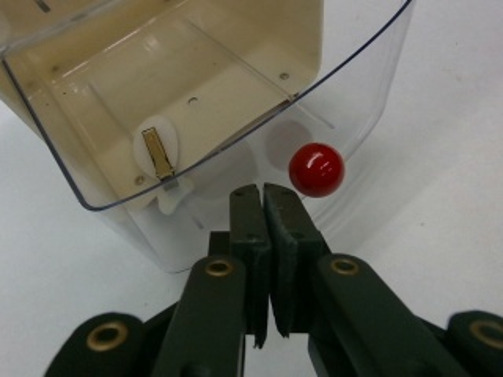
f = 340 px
<question>Which image direction, left or right, takes a centred tool away from the brass-coloured strip?</question>
<answer>right</answer>
<question>Measuring sideways from the brass-coloured strip, which edge of the frame, right or left, could a ruler reach in the shortest distance?</question>
<answer>left</answer>
<question>If the camera focused exactly on the brass-coloured strip, would the knob be blurred because it lies in front of the focus or behind the focus?</question>
<answer>in front of the focus</answer>
<question>Suppose scene points in front of the lens get negative z values. Which object's z is the maximum of the two, the brass-coloured strip or the knob?</question>
<answer>the knob</answer>
